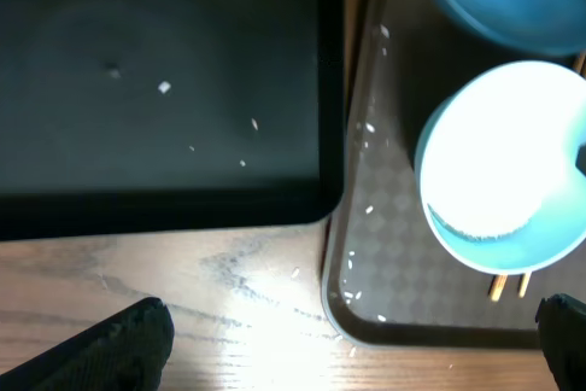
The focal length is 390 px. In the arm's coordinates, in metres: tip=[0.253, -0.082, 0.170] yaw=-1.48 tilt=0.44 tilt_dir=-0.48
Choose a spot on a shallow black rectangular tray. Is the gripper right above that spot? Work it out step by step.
Shallow black rectangular tray: pixel (100, 156)
Spot straight below the gripper: (285, 204)
Gap right in the image: about -0.113 m
Gap up in the image: about 0.031 m
Image right, in the arm's axes = (cos(yaw), sin(yaw)) = (cos(-1.48), sin(-1.48)) = (0.091, -0.996)
Image up, in the arm's axes = (-sin(yaw), cos(yaw)) = (0.996, 0.091)
Move = gap right * image right + gap up * image up = -0.113 * (0.091, -0.996) + 0.031 * (0.996, 0.091) = (0.021, 0.115) m
Goal = tip + move = (0.253, -0.082) + (0.021, 0.115) = (0.274, 0.033) m
Length of the move = sqrt(0.021^2 + 0.115^2) = 0.117 m
Lined up (within 0.02 m)? 0.117 >= 0.02, so no
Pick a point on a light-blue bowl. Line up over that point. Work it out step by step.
Light-blue bowl: pixel (523, 251)
Spot straight below the gripper: (285, 204)
Gap right in the image: about 0.147 m
Gap up in the image: about -0.026 m
Image right, in the arm's axes = (cos(yaw), sin(yaw)) = (cos(-1.48), sin(-1.48)) = (0.091, -0.996)
Image up, in the arm's axes = (-sin(yaw), cos(yaw)) = (0.996, 0.091)
Move = gap right * image right + gap up * image up = 0.147 * (0.091, -0.996) + (-0.026) * (0.996, 0.091) = (-0.013, -0.149) m
Goal = tip + move = (0.253, -0.082) + (-0.013, -0.149) = (0.240, -0.231) m
Length of the move = sqrt((-0.013)^2 + (-0.149)^2) = 0.150 m
Lined up already (within 0.02 m)? 0.150 >= 0.02, so no
